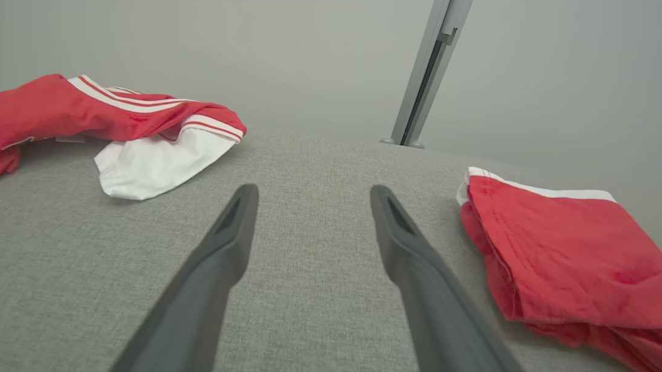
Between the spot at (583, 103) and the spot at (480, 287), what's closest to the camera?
the spot at (480, 287)
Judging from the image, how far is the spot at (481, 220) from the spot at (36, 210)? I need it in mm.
~347 millimeters
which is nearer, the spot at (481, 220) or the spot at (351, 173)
the spot at (481, 220)
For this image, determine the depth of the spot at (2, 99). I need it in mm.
~261 millimeters
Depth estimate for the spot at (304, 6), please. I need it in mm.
~569 millimeters
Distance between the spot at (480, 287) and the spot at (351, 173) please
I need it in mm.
~163 millimeters
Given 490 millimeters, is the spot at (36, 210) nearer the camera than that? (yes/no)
yes
